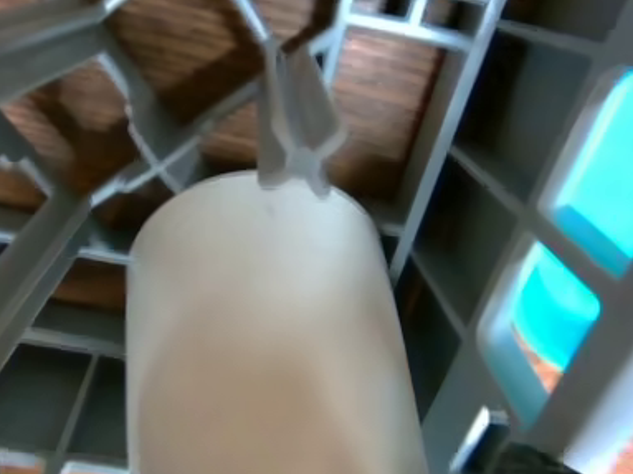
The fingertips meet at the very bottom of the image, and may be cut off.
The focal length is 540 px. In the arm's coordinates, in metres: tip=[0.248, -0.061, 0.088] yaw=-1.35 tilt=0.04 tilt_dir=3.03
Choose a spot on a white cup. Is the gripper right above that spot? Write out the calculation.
White cup: pixel (271, 357)
Going straight down, the gripper lands at: (242, 466)
Offset right in the image: about 0.005 m
Offset up in the image: about 0.013 m
Image right, in the arm's axes = (cos(yaw), sin(yaw)) = (cos(-1.35), sin(-1.35)) = (0.219, -0.976)
Image up, in the arm's axes = (-sin(yaw), cos(yaw)) = (0.976, 0.219)
Move = offset right * image right + offset up * image up = 0.005 * (0.219, -0.976) + 0.013 * (0.976, 0.219) = (0.014, -0.002) m
Target = tip + move = (0.248, -0.061) + (0.014, -0.002) = (0.262, -0.063) m
Length of the move = sqrt(0.014^2 + (-0.002)^2) = 0.014 m
Lined up (within 0.02 m)? 0.014 < 0.02, so yes
